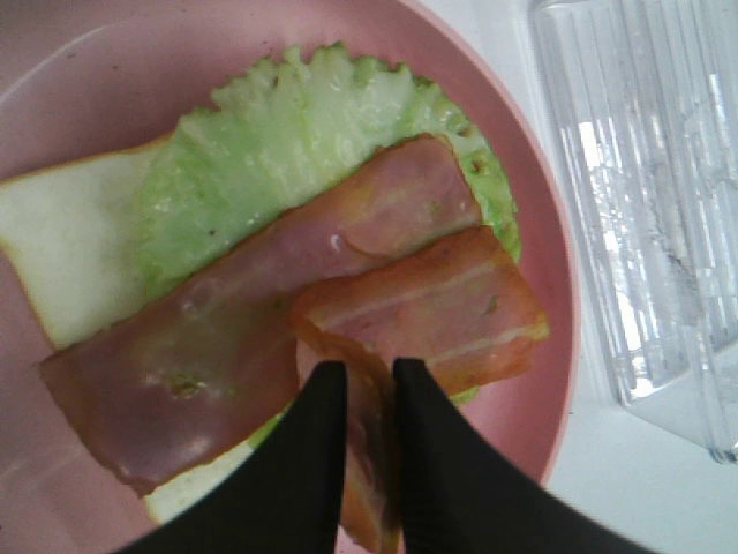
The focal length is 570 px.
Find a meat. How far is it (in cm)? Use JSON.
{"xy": [175, 383], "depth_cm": 13.6}
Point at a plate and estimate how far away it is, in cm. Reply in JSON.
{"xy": [100, 75], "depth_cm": 15.3}
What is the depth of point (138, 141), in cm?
15.8
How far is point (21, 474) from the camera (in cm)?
14.8
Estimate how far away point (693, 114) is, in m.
0.271
